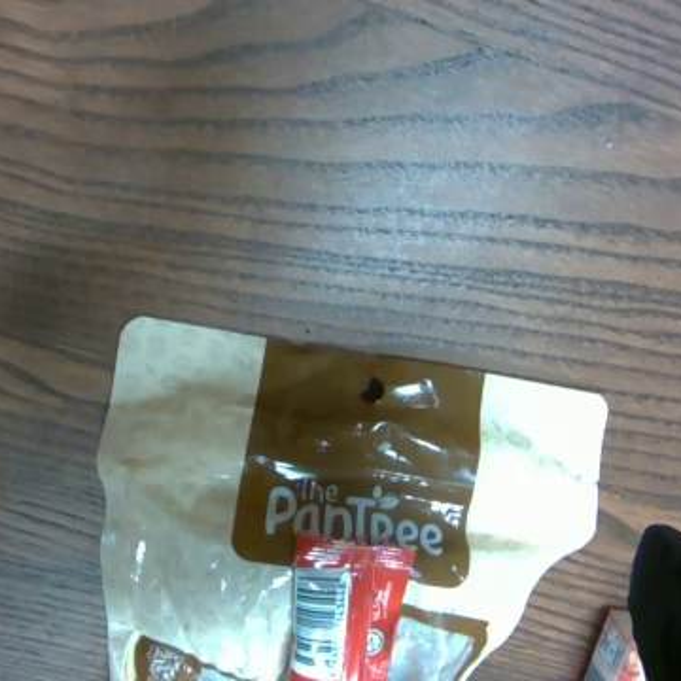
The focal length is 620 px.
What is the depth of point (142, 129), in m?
0.18
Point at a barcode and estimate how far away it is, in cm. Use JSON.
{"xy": [320, 585], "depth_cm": 17.2}
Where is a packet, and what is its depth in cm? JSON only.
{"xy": [279, 441], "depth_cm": 18.1}
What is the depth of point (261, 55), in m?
0.17
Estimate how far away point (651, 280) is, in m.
0.19
